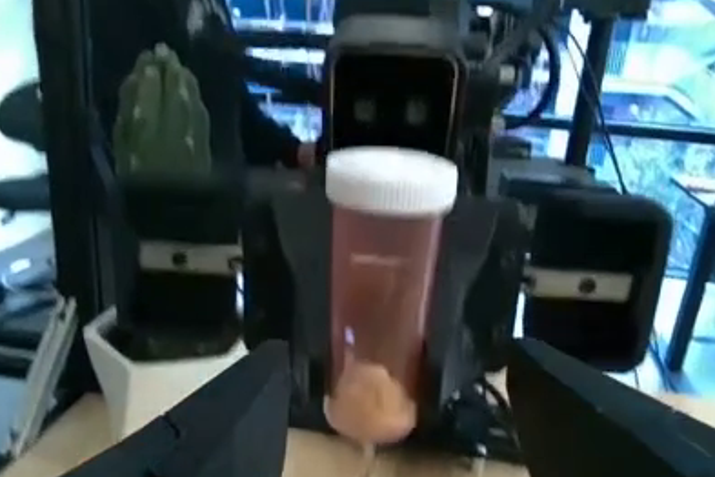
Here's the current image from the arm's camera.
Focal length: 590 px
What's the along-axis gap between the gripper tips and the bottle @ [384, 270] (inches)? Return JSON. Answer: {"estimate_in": 0.5}
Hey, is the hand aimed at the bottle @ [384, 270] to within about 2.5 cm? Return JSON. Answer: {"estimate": true}
